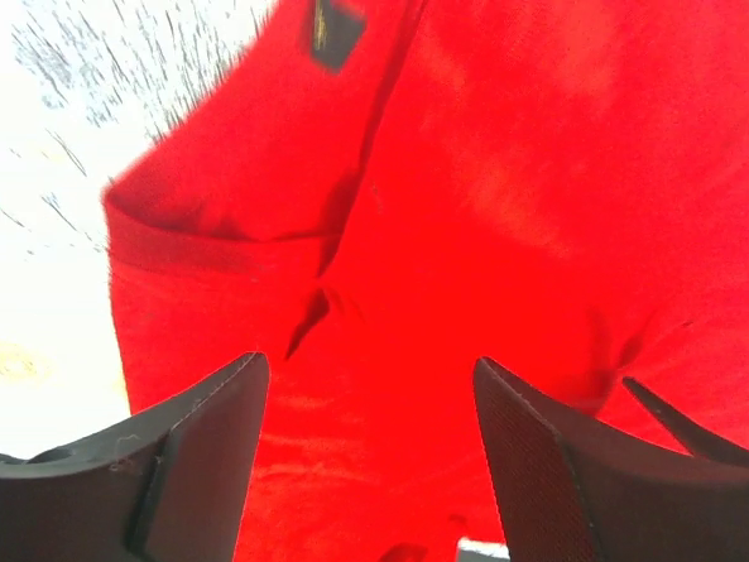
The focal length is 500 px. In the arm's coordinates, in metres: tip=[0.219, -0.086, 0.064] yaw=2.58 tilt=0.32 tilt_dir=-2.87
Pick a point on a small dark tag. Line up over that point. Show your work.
Small dark tag: pixel (339, 28)
Spot straight below the gripper: (338, 279)
Offset right in the image: about 0.003 m
Offset up in the image: about 0.084 m
Image right, in the arm's axes = (cos(yaw), sin(yaw)) = (cos(2.58), sin(2.58)) = (-0.846, 0.533)
Image up, in the arm's axes = (-sin(yaw), cos(yaw)) = (-0.533, -0.846)
Move = offset right * image right + offset up * image up = 0.003 * (-0.846, 0.533) + 0.084 * (-0.533, -0.846) = (-0.047, -0.069) m
Target = tip + move = (0.219, -0.086) + (-0.047, -0.069) = (0.172, -0.155) m
Length of the move = sqrt((-0.047)^2 + (-0.069)^2) = 0.083 m
Lined up to begin with (within 0.02 m)? 0.083 >= 0.02, so no
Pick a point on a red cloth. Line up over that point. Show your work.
Red cloth: pixel (538, 186)
Spot straight below the gripper: (338, 279)
Offset right in the image: about 0.075 m
Offset up in the image: about 0.031 m
Image right, in the arm's axes = (cos(yaw), sin(yaw)) = (cos(2.58), sin(2.58)) = (-0.846, 0.533)
Image up, in the arm's axes = (-sin(yaw), cos(yaw)) = (-0.533, -0.846)
Move = offset right * image right + offset up * image up = 0.075 * (-0.846, 0.533) + 0.031 * (-0.533, -0.846) = (-0.080, 0.014) m
Target = tip + move = (0.219, -0.086) + (-0.080, 0.014) = (0.139, -0.072) m
Length of the move = sqrt((-0.080)^2 + 0.014^2) = 0.081 m
Lined up to begin with (within 0.02 m)? 0.081 >= 0.02, so no
